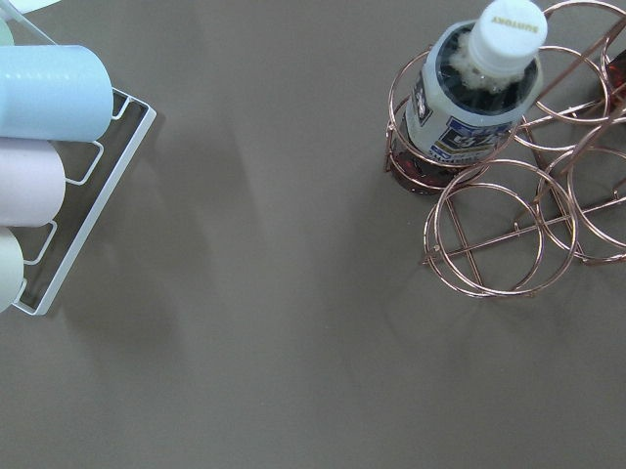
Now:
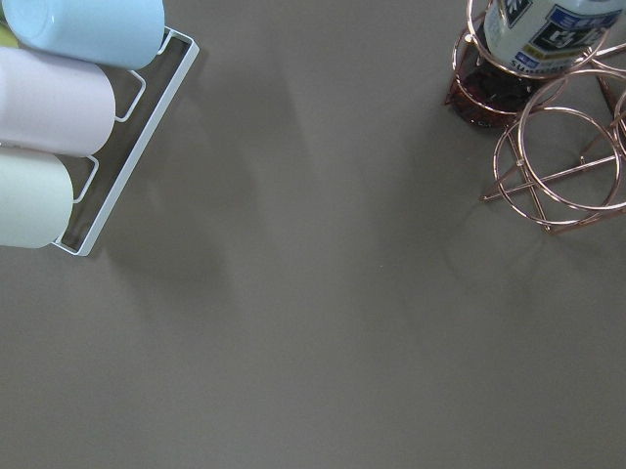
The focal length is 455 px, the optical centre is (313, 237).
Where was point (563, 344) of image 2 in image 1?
[499, 405]
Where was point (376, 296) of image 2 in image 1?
[321, 357]
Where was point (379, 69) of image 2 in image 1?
[325, 136]
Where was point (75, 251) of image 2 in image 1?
[33, 311]
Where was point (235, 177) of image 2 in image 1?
[188, 238]
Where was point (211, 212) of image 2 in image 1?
[165, 273]
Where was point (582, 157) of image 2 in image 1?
[516, 224]
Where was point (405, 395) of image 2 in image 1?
[348, 455]
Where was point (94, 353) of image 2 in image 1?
[49, 411]
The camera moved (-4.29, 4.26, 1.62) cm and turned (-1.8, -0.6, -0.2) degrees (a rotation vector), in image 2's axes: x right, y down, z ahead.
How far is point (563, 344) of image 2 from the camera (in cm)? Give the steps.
In image 1: (499, 405)
Lens distortion: small
Corrected for the turn = (499, 405) rotated by (1.8, 0.6, 0.2) degrees = (502, 390)
Shift in x = 502 - 563 = -61 px
Pixels from centre = 502 - 313 = 189 px
Depth = (focal length * move right - pixels from centre * move ahead) / shift = (455 * (-4.29) - 189 * 1.62) / (-61) = (-1951.95 - 306.18) / (-61) = -2258.13 / (-61) = 37.0 cm
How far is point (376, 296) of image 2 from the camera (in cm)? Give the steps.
In image 1: (321, 357)
Lens distortion: small
Corrected for the turn = (321, 357) rotated by (1.8, 0.6, 0.2) degrees = (325, 342)
Shift in x = 325 - 376 = -51 px
Pixels from centre = 325 - 313 = 12 px
Depth = (focal length * move right - pixels from centre * move ahead) / shift = (455 * (-4.29) - 12 * 1.62) / (-51) = (-1951.95 - 19.44) / (-51) = -1971.39 / (-51) = 38.7 cm
